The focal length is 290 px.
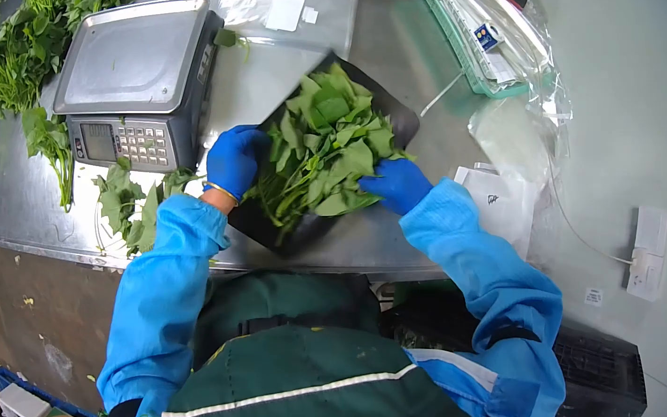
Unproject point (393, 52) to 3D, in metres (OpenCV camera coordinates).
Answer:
(0.151, -0.363, 0.598)

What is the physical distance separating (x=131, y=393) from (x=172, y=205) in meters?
0.231

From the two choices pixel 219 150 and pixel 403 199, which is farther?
pixel 403 199

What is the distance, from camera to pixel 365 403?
0.175 metres

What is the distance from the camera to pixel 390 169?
428mm

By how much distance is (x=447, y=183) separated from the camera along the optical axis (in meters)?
0.395

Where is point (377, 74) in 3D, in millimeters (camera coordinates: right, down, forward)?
(98, -274, 546)

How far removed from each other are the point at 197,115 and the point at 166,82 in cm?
8.9

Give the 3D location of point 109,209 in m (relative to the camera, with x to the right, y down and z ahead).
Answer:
(-0.453, -0.001, 0.461)

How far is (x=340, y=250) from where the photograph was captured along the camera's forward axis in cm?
55.9

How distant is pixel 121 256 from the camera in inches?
19.08

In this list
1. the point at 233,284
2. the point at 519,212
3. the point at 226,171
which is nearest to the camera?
the point at 226,171

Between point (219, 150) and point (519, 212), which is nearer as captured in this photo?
point (219, 150)

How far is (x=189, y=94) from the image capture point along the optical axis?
425mm

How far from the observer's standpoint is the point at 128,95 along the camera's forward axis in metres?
0.382

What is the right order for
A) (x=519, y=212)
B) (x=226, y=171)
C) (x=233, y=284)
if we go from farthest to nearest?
(x=519, y=212)
(x=233, y=284)
(x=226, y=171)

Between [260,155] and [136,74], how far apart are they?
0.922 ft

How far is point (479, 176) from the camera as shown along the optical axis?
1.917 feet

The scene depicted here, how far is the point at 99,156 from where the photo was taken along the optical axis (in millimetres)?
445

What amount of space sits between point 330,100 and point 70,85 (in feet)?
1.717

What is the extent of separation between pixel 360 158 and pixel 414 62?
1.268 ft

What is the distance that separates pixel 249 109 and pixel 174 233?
11.21 inches
